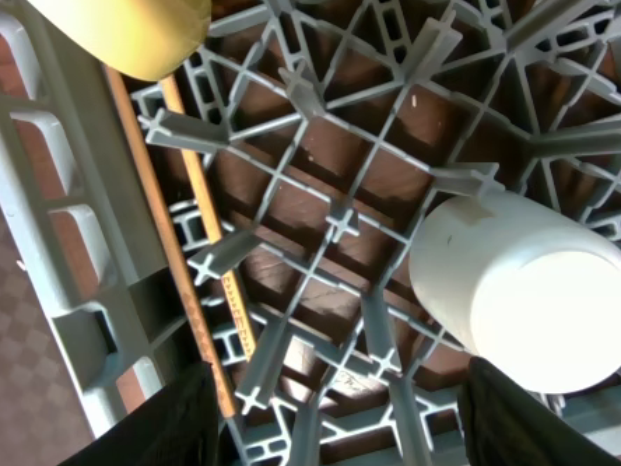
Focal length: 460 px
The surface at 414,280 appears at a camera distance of 21.8 centimeters.
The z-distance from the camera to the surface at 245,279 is 26.4 centimeters.
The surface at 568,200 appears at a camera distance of 23.9 centimeters.
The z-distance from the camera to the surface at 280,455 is 26.0 centimeters.
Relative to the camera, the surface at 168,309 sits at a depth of 24.2 centimeters.
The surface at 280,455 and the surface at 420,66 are 21.9 centimeters apart.
